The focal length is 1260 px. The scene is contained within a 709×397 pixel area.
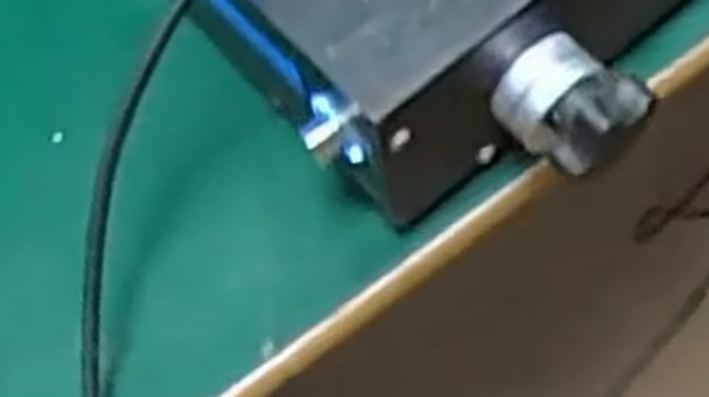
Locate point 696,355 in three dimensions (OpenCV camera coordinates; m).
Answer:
(0.308, 0.142, 1.169)

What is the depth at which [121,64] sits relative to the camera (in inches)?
16.49

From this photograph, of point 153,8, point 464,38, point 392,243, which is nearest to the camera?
point 464,38

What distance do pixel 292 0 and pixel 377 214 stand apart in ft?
0.256

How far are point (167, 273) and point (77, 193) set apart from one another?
0.152 feet

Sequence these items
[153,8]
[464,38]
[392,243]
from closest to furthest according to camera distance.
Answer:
[464,38] < [392,243] < [153,8]

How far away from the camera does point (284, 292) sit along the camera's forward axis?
1.253 ft

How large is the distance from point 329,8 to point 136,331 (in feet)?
0.383

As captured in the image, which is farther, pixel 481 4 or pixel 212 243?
pixel 212 243

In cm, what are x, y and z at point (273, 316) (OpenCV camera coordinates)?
(-2.4, 3.5, 38.0)

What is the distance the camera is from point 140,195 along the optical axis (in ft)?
1.295

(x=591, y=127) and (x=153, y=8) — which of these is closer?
(x=591, y=127)

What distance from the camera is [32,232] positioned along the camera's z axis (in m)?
0.403

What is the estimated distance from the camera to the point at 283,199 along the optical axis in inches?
15.43

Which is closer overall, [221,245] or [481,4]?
[481,4]

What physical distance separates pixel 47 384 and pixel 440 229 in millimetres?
128

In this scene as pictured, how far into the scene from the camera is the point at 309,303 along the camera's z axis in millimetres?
379

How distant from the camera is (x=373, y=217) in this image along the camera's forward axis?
384mm

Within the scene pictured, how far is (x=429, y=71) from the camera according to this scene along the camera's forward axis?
321 millimetres

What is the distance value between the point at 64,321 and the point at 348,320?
89 millimetres

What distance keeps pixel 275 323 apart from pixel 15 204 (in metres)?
0.099

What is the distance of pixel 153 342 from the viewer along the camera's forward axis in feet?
1.236

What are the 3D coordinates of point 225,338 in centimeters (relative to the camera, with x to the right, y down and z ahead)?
(-3.9, 4.2, 37.9)
